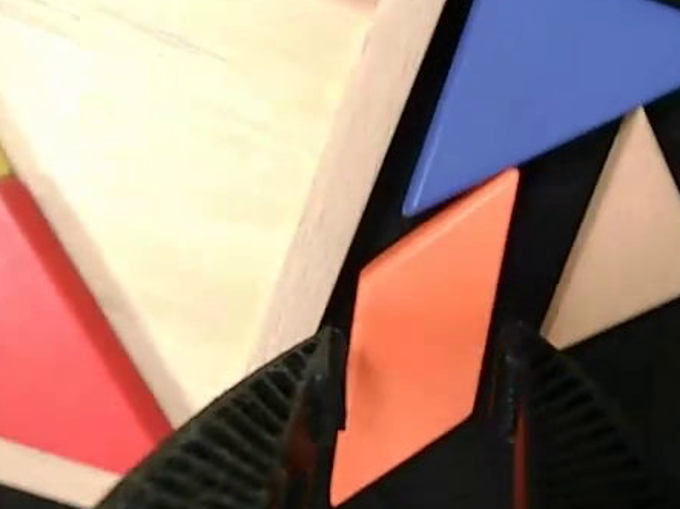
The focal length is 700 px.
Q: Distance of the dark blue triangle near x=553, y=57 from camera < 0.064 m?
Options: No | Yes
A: No
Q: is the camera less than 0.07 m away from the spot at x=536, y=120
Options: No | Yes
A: No
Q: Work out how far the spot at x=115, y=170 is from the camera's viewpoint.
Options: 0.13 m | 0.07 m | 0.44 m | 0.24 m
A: 0.13 m
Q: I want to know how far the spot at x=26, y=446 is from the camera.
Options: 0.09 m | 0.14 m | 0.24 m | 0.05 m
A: 0.14 m
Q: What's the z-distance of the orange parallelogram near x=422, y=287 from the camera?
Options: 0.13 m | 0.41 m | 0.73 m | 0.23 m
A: 0.13 m
